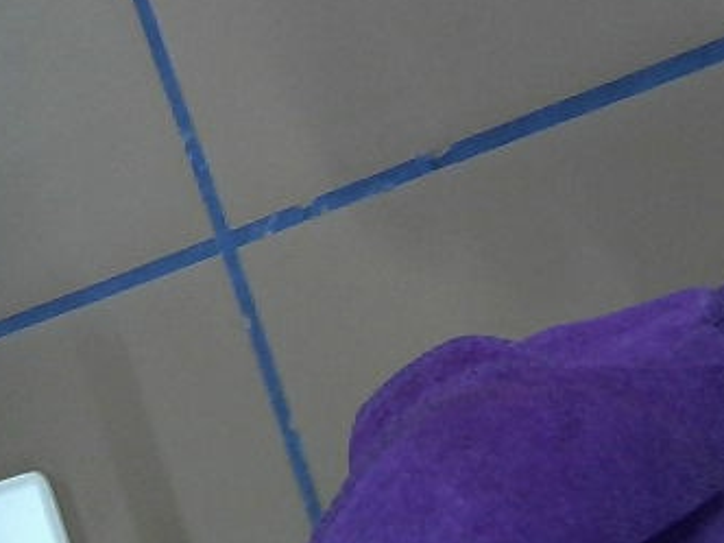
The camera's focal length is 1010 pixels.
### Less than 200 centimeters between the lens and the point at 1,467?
Yes

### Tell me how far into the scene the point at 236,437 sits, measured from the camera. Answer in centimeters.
Its depth is about 55.9 centimeters.

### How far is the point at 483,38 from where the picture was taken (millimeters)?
Somewhere near 473 millimeters.

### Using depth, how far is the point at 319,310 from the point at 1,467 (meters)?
The distance is about 0.246 meters.

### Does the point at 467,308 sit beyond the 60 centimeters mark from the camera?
No

